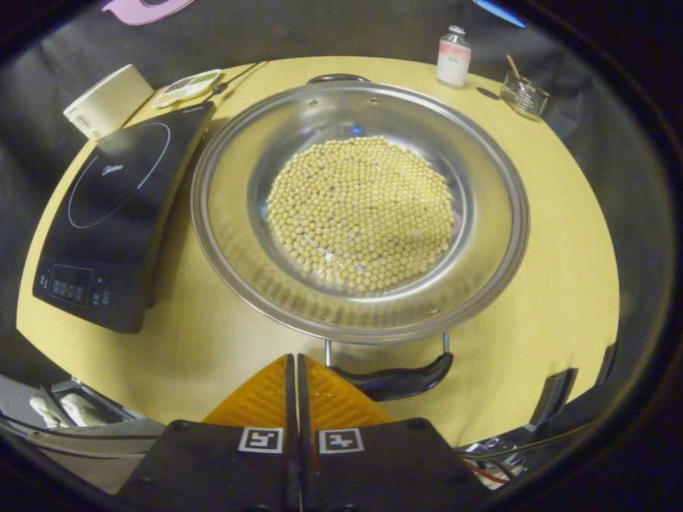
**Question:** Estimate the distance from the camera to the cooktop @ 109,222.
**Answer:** 17.9 centimetres

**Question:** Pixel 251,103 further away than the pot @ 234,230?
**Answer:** yes

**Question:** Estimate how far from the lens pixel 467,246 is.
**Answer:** 21.4 centimetres

